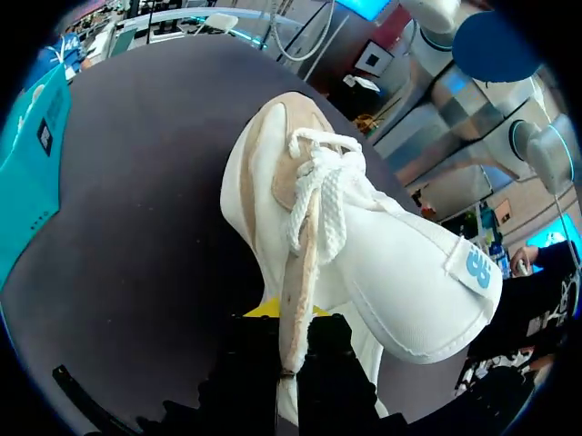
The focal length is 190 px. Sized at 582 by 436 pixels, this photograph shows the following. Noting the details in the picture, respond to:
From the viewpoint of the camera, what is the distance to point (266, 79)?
15.57 inches

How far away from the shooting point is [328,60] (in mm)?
1332

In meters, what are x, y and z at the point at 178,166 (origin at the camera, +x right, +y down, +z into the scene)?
(-0.149, -0.076, 0.222)

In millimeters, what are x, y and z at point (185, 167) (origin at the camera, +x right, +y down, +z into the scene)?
(-140, -74, 225)

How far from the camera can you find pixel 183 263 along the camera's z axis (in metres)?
0.183

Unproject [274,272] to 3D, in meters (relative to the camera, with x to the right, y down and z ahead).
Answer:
(-0.009, 0.030, 0.110)

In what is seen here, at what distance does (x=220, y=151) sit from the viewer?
0.258 metres

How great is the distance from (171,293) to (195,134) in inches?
9.01

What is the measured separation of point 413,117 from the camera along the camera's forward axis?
542mm

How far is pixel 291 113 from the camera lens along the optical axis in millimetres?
118

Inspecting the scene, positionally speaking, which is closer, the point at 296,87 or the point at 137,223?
the point at 137,223

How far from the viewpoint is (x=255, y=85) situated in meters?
0.364

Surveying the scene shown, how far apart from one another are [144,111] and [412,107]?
84.0cm

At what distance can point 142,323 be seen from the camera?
0.450 feet

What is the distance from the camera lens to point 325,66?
4.634 feet

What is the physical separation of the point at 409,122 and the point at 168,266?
2.734ft

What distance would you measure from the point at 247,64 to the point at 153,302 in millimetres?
600

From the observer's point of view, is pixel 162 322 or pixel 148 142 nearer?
pixel 162 322

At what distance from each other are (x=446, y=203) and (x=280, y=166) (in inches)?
106.63

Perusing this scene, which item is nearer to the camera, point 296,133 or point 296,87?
point 296,133

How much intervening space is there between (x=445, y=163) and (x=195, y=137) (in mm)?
832

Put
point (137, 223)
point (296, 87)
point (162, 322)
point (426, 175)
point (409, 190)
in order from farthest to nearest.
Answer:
point (409, 190), point (426, 175), point (296, 87), point (137, 223), point (162, 322)

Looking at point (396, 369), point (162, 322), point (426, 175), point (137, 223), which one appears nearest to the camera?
point (162, 322)
